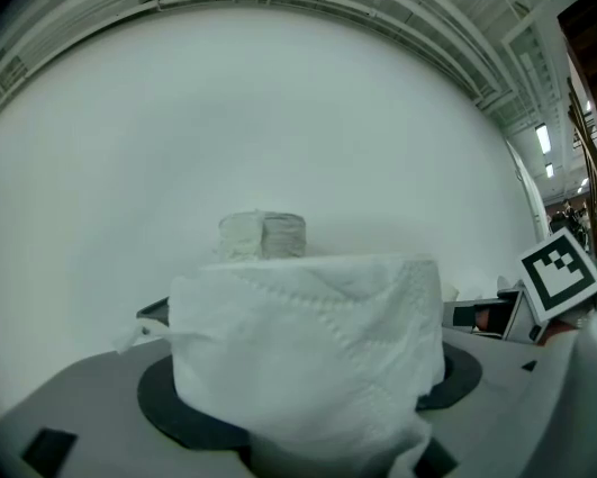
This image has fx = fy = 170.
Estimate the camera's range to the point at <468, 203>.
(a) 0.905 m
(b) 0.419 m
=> b
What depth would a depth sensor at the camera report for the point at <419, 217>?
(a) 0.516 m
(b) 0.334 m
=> b
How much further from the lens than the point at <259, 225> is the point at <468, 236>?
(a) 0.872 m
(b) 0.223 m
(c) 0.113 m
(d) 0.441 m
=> b
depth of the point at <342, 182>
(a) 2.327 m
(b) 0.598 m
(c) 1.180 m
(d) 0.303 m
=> d
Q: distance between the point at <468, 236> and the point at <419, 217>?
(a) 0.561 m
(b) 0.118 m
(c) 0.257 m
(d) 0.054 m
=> c
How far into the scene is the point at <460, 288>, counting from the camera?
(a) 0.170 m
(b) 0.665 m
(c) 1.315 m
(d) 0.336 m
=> d
